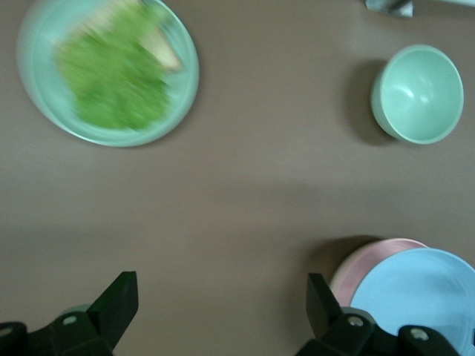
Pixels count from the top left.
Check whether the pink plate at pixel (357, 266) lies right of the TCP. yes
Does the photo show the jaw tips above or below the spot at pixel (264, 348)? The jaw tips appear above the spot at pixel (264, 348) in the photo.
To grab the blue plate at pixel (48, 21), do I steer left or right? To line up with the blue plate at pixel (48, 21), the gripper must shift left.
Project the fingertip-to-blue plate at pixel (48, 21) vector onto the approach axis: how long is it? The forward offset of the blue plate at pixel (48, 21) from the gripper's fingertips along the approach axis is 0.200 m.
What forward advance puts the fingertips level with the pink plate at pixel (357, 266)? The forward offset of the pink plate at pixel (357, 266) from the gripper's fingertips along the approach axis is 0.223 m.
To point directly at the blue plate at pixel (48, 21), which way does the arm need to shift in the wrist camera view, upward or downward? To be aimed dead at the blue plate at pixel (48, 21), I should move in my camera view up.
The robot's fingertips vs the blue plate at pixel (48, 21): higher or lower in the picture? In the picture, the robot's fingertips appear lower than the blue plate at pixel (48, 21).
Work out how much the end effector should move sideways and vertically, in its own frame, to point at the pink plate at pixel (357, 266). The alignment correction needed for the pink plate at pixel (357, 266) in the gripper frame is 0.171 m right and 0.075 m down.
